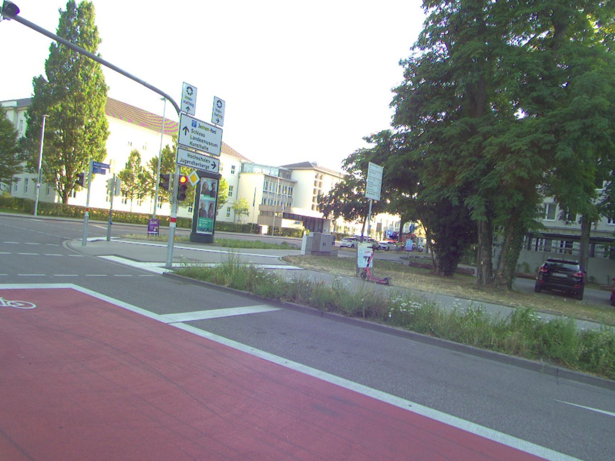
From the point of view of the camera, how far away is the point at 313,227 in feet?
247

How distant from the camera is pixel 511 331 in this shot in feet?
22.1

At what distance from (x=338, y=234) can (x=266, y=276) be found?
6696 centimetres

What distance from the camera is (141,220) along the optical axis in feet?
139

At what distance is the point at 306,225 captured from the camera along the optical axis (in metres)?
75.3

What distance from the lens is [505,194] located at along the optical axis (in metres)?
13.2

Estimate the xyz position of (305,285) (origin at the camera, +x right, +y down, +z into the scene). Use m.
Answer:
(-0.06, 1.28, 9.09)

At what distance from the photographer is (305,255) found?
22.3m

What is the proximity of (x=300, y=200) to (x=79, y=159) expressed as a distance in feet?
154

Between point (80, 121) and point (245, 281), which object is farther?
point (80, 121)

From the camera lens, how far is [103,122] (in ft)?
132

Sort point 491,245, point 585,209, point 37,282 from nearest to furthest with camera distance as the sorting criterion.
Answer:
1. point 37,282
2. point 585,209
3. point 491,245

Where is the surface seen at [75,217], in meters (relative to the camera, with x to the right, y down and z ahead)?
(-22.62, -1.21, 37.21)

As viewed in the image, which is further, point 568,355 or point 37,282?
point 37,282

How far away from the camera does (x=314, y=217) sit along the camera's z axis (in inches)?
2795

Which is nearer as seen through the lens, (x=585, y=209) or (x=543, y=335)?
(x=543, y=335)

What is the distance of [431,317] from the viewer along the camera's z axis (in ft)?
25.8

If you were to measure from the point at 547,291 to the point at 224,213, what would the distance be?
6248 centimetres

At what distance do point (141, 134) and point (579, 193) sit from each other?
5818 cm

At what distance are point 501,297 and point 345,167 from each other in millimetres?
27612

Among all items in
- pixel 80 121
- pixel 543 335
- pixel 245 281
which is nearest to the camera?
pixel 543 335

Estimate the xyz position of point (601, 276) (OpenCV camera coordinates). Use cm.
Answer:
(2254, 342, 2885)

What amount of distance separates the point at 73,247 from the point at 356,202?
80.1 feet
